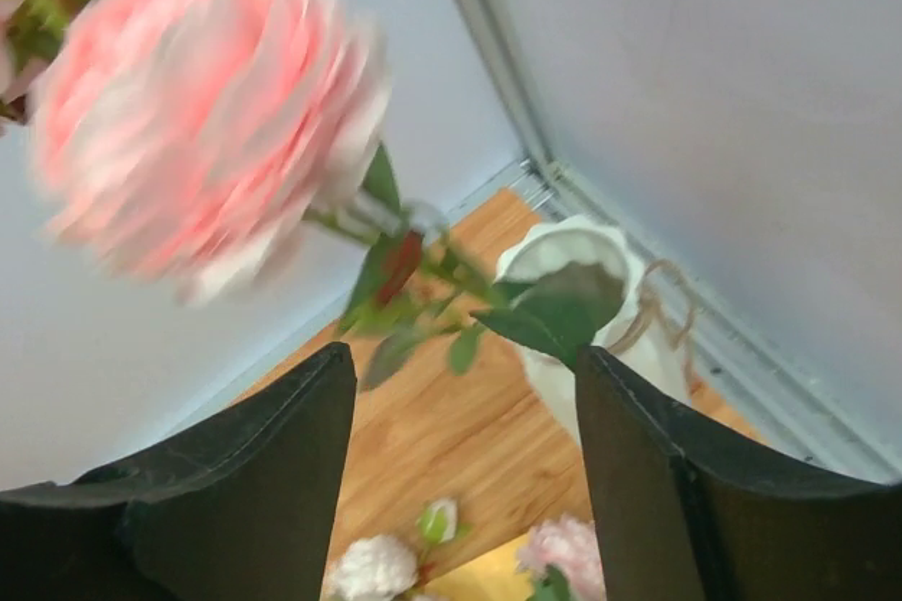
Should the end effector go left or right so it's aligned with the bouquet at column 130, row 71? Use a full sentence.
In the photo, the bouquet at column 130, row 71 is found to the left of the gripper.
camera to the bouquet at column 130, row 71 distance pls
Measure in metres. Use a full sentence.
The range from the camera to the bouquet at column 130, row 71 is 0.119 m.
